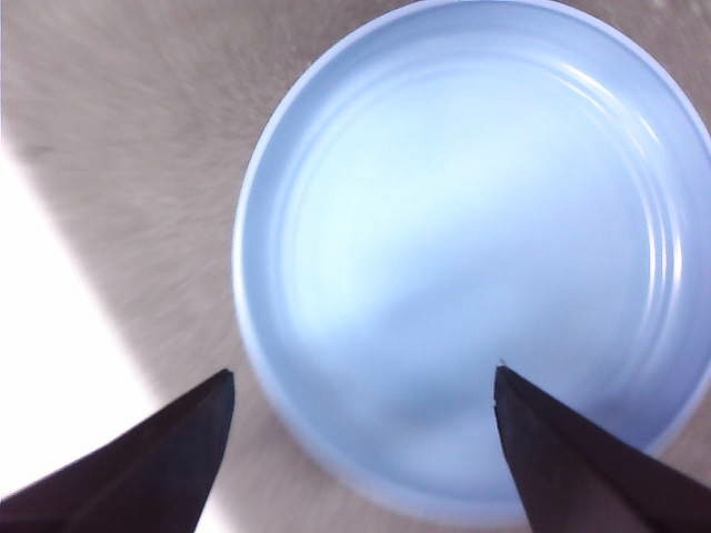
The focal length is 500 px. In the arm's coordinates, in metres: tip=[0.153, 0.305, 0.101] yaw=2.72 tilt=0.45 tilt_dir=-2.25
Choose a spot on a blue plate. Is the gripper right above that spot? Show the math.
Blue plate: at (478, 188)
Where the gripper would land: (342, 351)
Error right in the image ~ 0.055 m
Error up in the image ~ 0.066 m
Image right, in the arm's axes = (cos(yaw), sin(yaw)) = (cos(2.72), sin(2.72)) = (-0.912, 0.409)
Image up, in the arm's axes = (-sin(yaw), cos(yaw)) = (-0.409, -0.912)
Move = error right * image right + error up * image up = 0.055 * (-0.912, 0.409) + 0.066 * (-0.409, -0.912) = (-0.077, -0.038) m
Target = tip + move = (0.153, 0.305) + (-0.077, -0.038) = (0.076, 0.267) m
Length of the move = sqrt((-0.077)**2 + (-0.038)**2) = 0.086 m
Lined up (within 0.02 m)? 0.086 >= 0.02, so no
